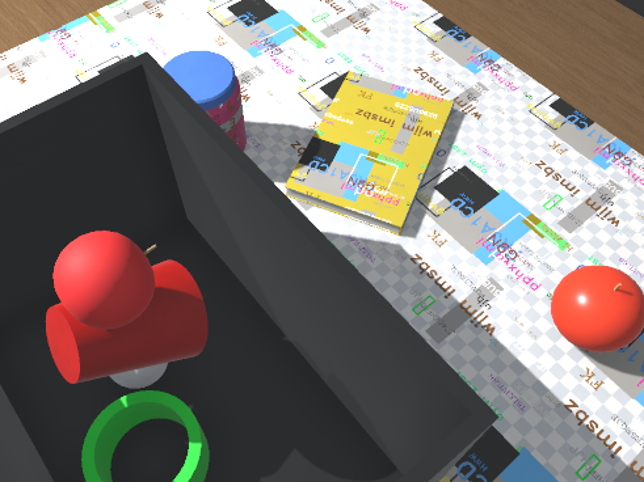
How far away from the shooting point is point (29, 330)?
59.3cm

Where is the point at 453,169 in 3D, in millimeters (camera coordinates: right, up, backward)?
(153, 83, -717)

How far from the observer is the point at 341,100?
29.53 inches

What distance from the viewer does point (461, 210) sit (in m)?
0.69

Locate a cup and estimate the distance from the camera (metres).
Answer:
(137, 341), 0.458 metres

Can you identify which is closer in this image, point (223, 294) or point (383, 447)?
point (383, 447)

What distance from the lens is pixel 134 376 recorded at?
1.730ft

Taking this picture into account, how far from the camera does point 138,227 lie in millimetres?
623

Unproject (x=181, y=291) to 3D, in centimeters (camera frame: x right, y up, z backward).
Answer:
(-11.2, -4.0, -48.4)

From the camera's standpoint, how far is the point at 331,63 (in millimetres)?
809

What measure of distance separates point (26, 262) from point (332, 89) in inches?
16.65

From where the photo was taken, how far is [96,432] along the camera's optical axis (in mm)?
495

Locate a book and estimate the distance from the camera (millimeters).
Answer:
(371, 152), 706 millimeters

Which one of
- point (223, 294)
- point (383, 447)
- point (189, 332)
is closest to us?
point (189, 332)

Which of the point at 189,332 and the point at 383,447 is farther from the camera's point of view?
the point at 383,447

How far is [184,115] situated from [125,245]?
11.9 centimetres

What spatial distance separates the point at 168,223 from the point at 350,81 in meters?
0.29

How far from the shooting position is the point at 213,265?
63.8 centimetres

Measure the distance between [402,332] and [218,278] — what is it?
1.003 feet
